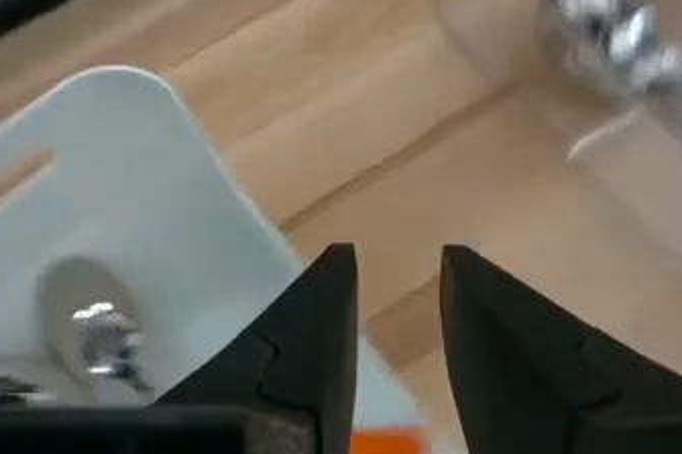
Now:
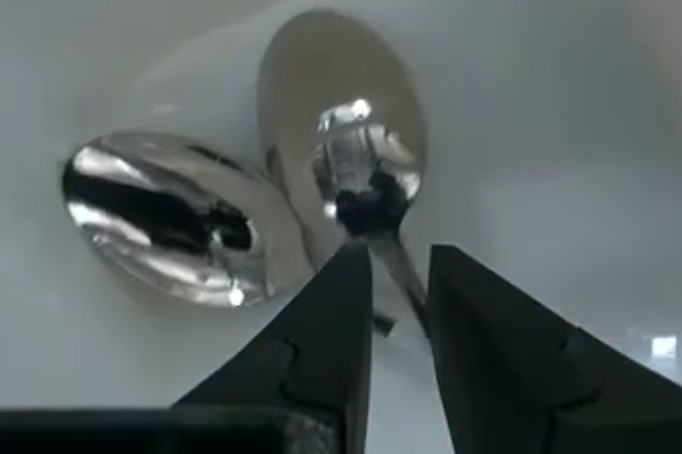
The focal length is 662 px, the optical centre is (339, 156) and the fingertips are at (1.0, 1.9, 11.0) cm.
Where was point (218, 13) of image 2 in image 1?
[6, 275]
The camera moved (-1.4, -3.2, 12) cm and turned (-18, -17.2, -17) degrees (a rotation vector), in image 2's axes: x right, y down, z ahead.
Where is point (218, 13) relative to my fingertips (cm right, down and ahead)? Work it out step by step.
In image 1: (6, 275)
Lens distortion: small, but the shift is too small to rely on once the turn is undone
Depth ≈ 14.7 cm
Right of the camera = (x - centre x) * depth / focal length = (218 - 339) * 14.7 / 662 = -2.7 cm
Down from the camera = (y - centre y) * depth / focal length = (13 - 156) * 14.7 / 662 = -3.2 cm
From the fingertips = (right, down, depth) - fingertips = (-2.7, -3.2, 14.7) - (1.0, 1.9, 11.0) = (-3.7, -5.1, 3.7) cm
Would the fingertips close on that exact spot? no
